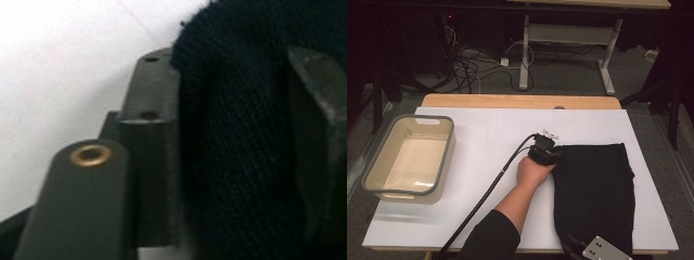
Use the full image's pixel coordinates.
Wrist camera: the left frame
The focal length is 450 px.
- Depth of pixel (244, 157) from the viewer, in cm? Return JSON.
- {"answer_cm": 9.5}
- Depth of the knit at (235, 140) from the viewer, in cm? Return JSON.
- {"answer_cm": 9.6}
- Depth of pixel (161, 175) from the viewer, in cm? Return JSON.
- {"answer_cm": 8.1}
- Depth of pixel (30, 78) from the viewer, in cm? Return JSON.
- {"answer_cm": 11.5}
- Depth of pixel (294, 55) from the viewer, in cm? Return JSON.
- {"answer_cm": 10.3}
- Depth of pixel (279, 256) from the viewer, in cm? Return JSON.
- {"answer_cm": 9.1}
